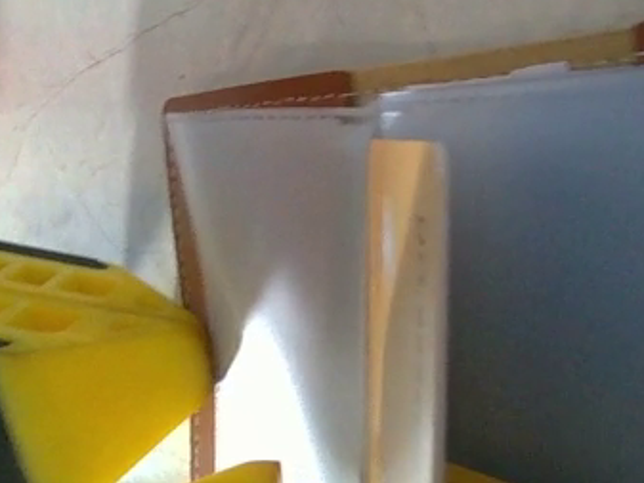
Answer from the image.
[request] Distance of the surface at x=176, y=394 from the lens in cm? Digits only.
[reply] 14.3
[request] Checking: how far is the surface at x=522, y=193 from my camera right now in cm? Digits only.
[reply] 8.6
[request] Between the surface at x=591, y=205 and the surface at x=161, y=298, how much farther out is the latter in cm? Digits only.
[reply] 7.8
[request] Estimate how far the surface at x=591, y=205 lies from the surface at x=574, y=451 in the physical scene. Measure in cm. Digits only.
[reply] 2.8
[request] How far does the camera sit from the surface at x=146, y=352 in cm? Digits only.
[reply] 13.7
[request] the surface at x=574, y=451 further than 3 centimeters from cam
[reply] Yes
